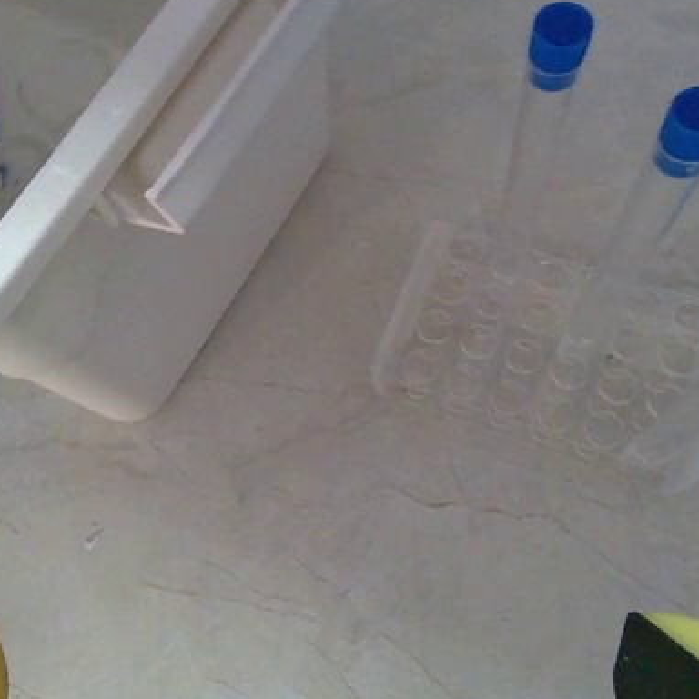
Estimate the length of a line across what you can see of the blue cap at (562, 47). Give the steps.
Physical size: about 1.4 cm
Edge pixels: (531, 39), (585, 53)
Size in pixels = sqrt((585 - 531)^2 + (53 - 39)^2) = 56 px
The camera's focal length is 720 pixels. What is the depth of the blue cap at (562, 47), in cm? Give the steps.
Depth = focal length * physical size / size in pixels = 720 * 1.4 / 56 = 18.0 cm
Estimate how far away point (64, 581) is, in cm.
32.4
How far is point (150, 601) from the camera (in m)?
0.32
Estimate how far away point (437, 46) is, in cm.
38.7
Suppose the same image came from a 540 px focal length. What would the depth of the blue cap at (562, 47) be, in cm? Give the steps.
Depth = focal length * physical size / size in pixels = 540 * 1.4 / 56 = 13.5 cm
